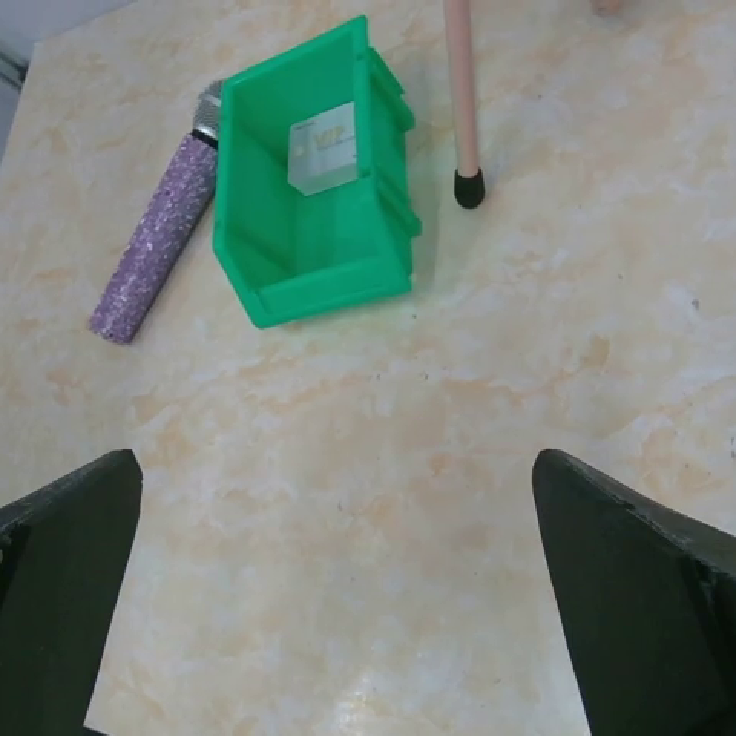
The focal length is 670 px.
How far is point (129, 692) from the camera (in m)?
0.469
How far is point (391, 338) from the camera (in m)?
0.446
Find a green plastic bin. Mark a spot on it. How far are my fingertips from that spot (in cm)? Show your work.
Where the fingertips would meet: pixel (335, 464), depth ≈ 14.9 cm
Green plastic bin: pixel (313, 252), depth ≈ 49.8 cm
Forward = object depth − fingertip depth = 49.8 − 14.9 = 34.9 cm
Right of the fingertips ≈ -2.6 cm
Down from the fingertips ≈ -11.1 cm
Total distance = √(forward² + right² + down²) = √(34.9² + (-2.6)² + (-11.1)²) = 36.7 cm
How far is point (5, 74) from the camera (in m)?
0.838
